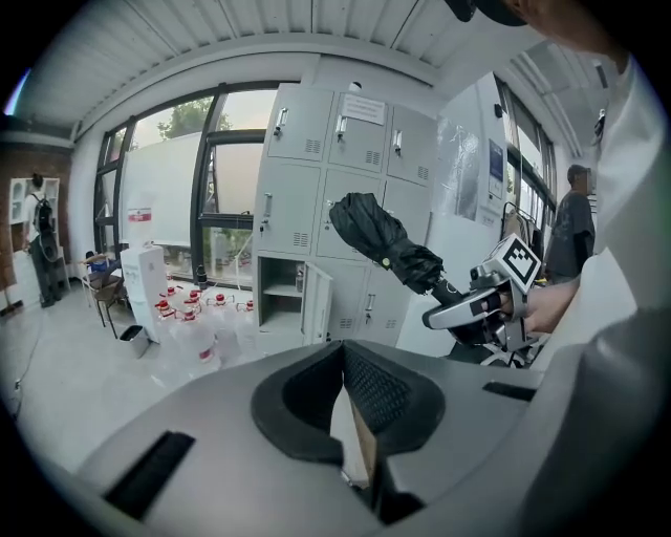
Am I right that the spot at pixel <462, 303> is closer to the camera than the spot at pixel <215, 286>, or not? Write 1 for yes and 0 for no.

1

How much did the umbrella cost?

Can't tell from the photo.

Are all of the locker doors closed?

No, one of the lower locker doors is open.

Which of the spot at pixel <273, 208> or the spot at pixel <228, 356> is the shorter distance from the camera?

the spot at pixel <273, 208>

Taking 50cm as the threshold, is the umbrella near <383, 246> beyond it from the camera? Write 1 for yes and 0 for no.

0

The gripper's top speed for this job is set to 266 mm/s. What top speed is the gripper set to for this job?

The gripper's top speed is set to 266 mm/s.

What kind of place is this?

An indoor room with lockers and large windows.

